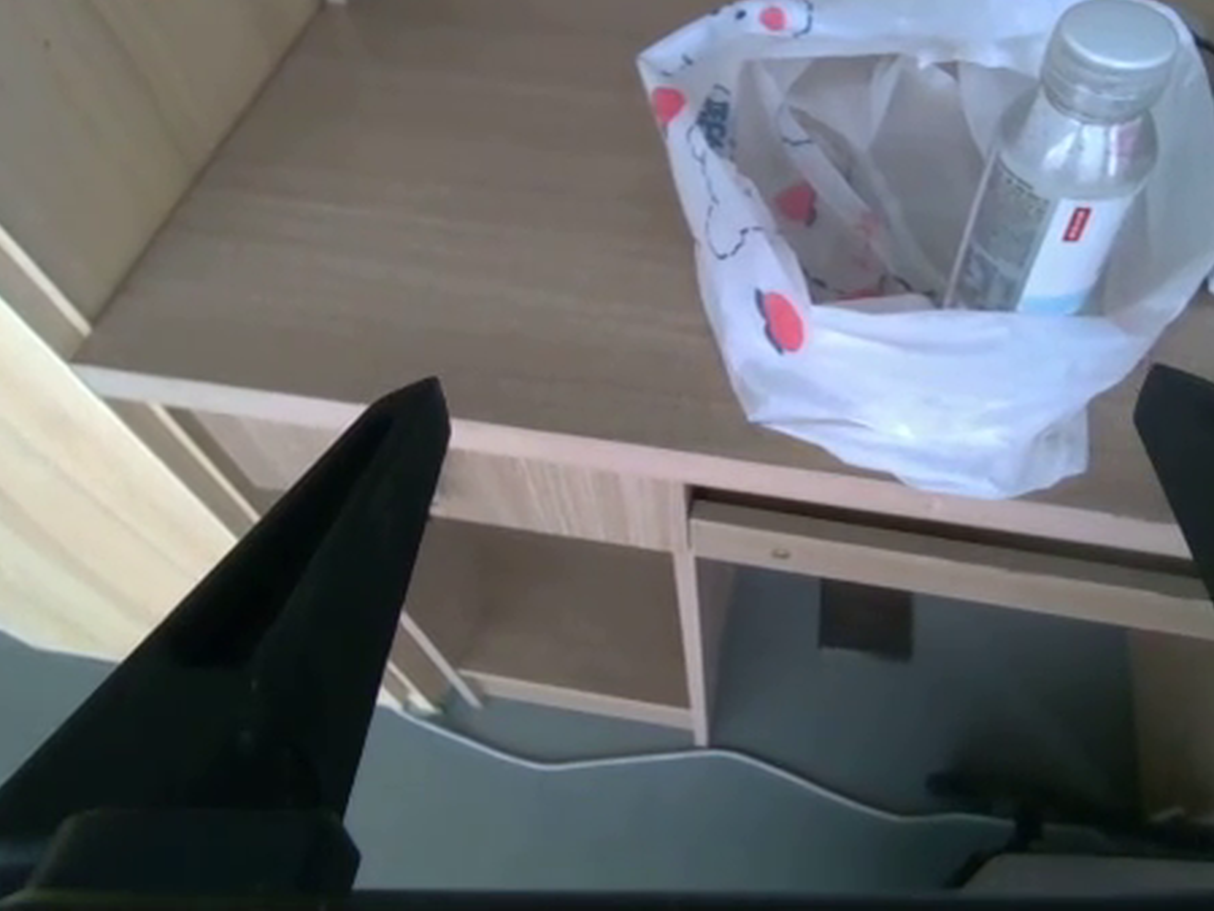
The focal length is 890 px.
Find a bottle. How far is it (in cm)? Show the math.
Location: (1074, 141)
Opposite edges: (1019, 311), (1126, 2)
Size in the image = sqrt((1126 - 1019)^2 + (311 - 2)^2) = 327 px
Real size ≈ 11.3 cm
Distance = focal length * real size / size in the image = 890 * 11.3 / 327 = 30.8 cm
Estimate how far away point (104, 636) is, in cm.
100.2
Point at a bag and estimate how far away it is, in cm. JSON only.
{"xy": [834, 87], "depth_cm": 54.5}
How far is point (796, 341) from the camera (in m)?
0.371
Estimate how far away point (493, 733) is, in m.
1.059
